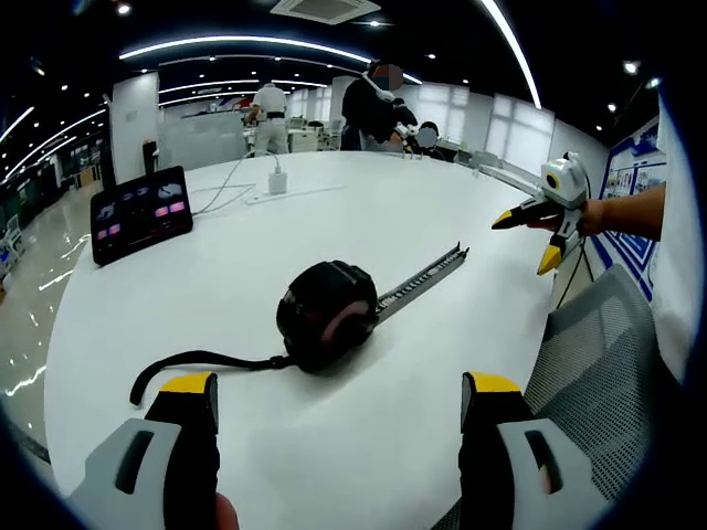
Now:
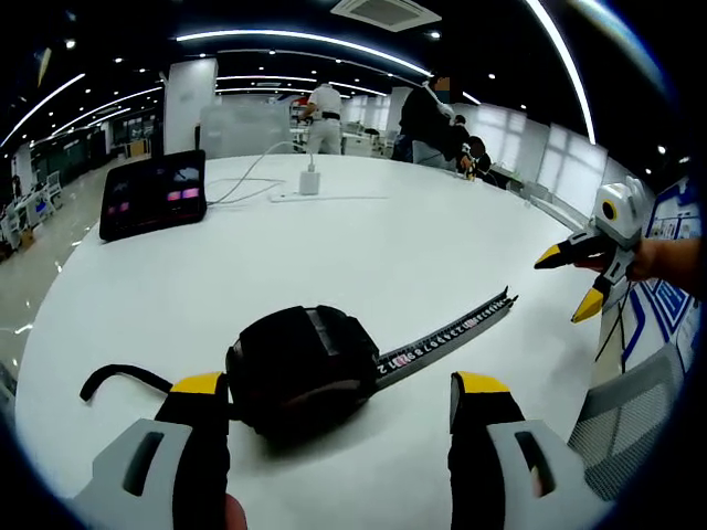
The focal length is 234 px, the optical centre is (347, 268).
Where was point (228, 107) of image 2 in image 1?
[179, 120]
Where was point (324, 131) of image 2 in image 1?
[270, 131]
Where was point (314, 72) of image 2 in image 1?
[254, 72]
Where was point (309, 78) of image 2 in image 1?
[249, 79]
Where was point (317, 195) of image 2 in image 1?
[286, 193]
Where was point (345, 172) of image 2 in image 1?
[307, 169]
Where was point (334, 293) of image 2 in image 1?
hidden
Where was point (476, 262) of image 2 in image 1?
[431, 228]
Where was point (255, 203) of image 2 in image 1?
[234, 208]
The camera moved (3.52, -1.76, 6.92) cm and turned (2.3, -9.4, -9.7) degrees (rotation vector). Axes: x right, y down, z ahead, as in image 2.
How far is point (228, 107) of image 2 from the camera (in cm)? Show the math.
Match in image 1: (179, 120)
Lens distortion: too large to triangulate
Estimated depth ≈ 76.9 cm
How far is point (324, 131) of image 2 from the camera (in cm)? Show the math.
Match in image 1: (270, 131)
Lens distortion: too large to triangulate
Estimated depth ≈ 224.2 cm
